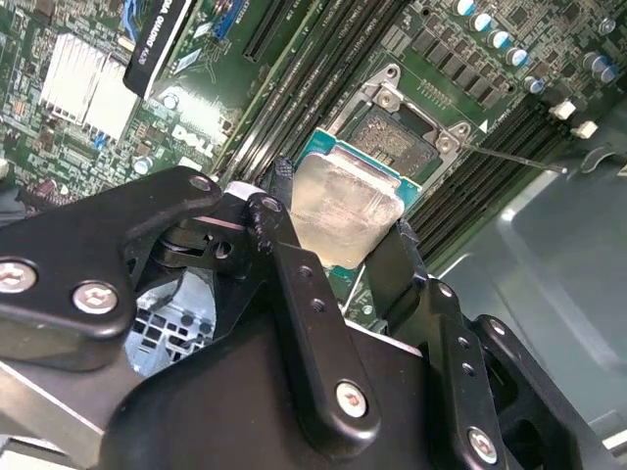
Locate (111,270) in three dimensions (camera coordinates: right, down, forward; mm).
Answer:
(-34, 6, 66)

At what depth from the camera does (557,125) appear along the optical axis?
0.729ft

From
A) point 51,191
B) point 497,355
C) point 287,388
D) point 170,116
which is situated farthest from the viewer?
point 51,191

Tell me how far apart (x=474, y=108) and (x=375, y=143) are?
0.06 m

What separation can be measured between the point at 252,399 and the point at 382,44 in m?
0.20

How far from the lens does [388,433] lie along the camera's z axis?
68 mm

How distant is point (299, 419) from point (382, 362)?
0.03 meters

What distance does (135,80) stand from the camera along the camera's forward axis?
0.15 meters

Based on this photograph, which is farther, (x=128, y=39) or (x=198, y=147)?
(x=198, y=147)

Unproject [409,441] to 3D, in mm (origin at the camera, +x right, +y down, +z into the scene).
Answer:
(17, 37, 68)

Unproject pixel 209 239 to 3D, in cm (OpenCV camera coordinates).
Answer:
(-2.7, 0.2, 10.4)

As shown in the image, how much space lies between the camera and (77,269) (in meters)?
0.06

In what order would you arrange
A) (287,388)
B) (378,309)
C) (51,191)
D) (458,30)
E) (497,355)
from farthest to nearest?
(51,191) > (458,30) > (378,309) > (497,355) > (287,388)

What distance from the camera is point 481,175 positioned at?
9.55 inches

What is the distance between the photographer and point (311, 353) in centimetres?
6.6

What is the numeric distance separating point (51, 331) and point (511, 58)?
0.23 metres

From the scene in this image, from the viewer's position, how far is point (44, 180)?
0.805 ft

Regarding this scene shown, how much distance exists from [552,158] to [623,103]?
0.146 ft

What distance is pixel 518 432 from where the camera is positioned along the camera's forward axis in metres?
0.09

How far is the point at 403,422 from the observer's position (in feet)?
0.23

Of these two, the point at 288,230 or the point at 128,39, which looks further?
the point at 128,39

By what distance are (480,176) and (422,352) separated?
7.06 inches

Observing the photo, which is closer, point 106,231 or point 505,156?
point 106,231
